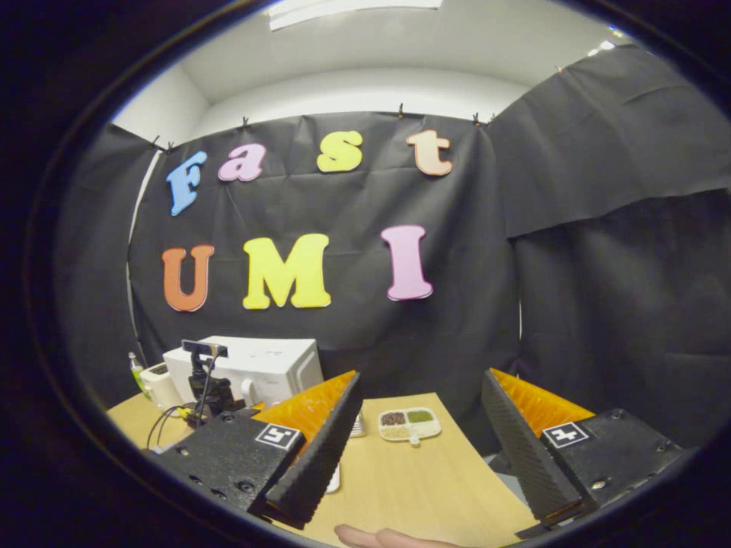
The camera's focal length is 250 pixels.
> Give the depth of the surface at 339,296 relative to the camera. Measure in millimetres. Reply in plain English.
The depth of the surface at 339,296 is 893 mm.
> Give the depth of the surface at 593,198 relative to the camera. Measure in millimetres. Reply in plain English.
The depth of the surface at 593,198 is 450 mm.
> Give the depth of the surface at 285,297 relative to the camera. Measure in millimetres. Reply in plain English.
The depth of the surface at 285,297 is 889 mm.
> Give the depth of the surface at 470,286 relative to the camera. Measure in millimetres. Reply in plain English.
The depth of the surface at 470,286 is 904 mm.
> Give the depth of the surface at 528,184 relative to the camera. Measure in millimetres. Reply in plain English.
The depth of the surface at 528,184 is 745 mm.
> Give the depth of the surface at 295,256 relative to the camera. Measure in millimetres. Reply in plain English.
The depth of the surface at 295,256 is 910 mm.
